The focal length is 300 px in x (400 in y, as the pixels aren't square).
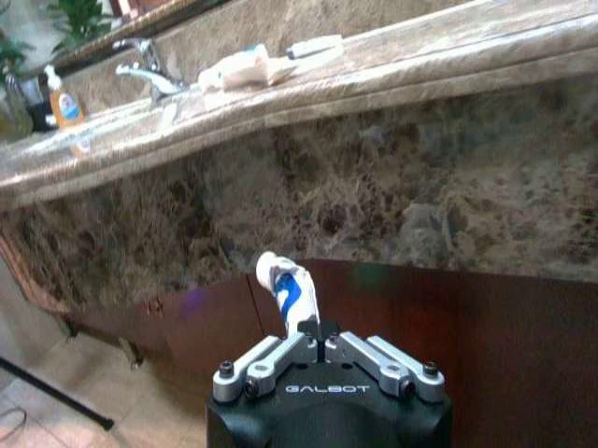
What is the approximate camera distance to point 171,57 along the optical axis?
0.835m

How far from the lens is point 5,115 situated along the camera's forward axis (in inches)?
43.54

